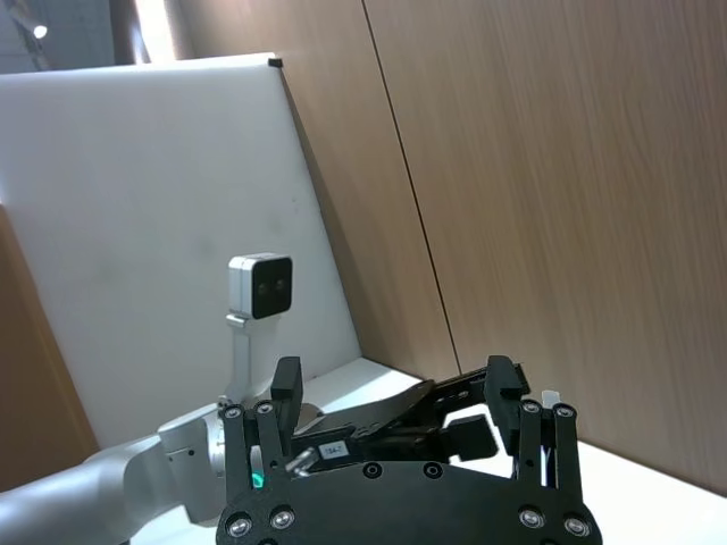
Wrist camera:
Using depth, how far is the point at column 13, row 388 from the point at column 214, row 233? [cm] 42.5 cm
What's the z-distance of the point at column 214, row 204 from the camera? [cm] 89.2 cm
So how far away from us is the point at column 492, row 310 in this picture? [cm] 60.2 cm
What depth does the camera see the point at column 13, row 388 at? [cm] 74.0 cm
